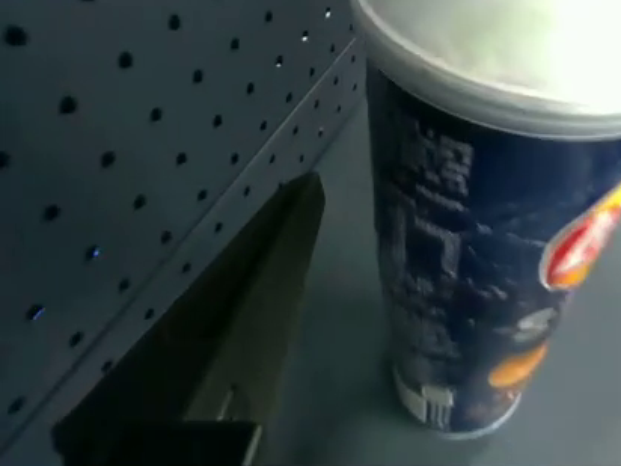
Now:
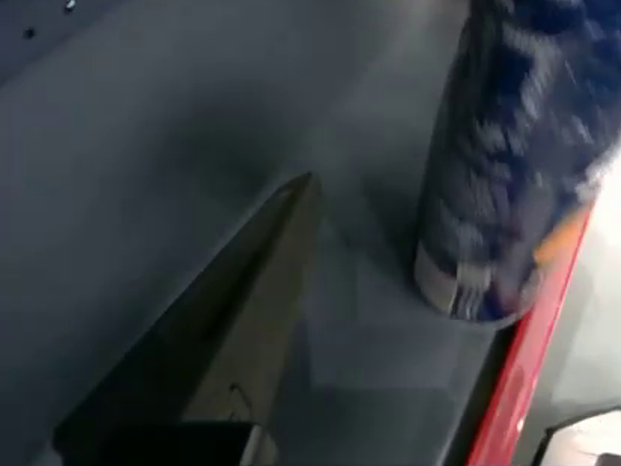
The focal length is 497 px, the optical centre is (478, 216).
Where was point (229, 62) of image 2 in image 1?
[375, 327]
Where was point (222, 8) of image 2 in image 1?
[348, 250]
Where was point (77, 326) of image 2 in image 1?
out of view
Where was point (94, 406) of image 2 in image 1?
on the gripper
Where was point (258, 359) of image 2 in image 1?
on the gripper
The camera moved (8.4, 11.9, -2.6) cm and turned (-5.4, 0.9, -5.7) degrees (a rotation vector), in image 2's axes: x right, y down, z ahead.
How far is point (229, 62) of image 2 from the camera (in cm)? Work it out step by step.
Same point in image 1: (375, 327)
Lens distortion: small
Without the rotation = (375, 327) rotated by (5.4, -0.9, 5.7) degrees = (360, 268)
Shift in y = 268 - 62 = 206 px
Pixels from centre = 268 - 216 = 52 px
Depth = (focal length · move down - pixels from centre · move ahead) / shift = (497 · 11.9 - 52 · (-2.6)) / 206 = (5914.3 - (-135.2)) / 206 = 6049.5 / 206 = 29.4 cm
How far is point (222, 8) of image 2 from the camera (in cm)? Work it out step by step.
Same point in image 1: (348, 250)
Lens distortion: small
Without the rotation = (348, 250) rotated by (5.4, -0.9, 5.7) degrees = (339, 190)
Shift in y = 190 - 8 = 182 px
Pixels from centre = 190 - 216 = -26 px
Depth = (focal length · move down - pixels from centre · move ahead) / shift = (497 · 11.9 - (-26) · (-2.6)) / 182 = (5914.3 - 67.6) / 182 = 5846.7 / 182 = 32.1 cm
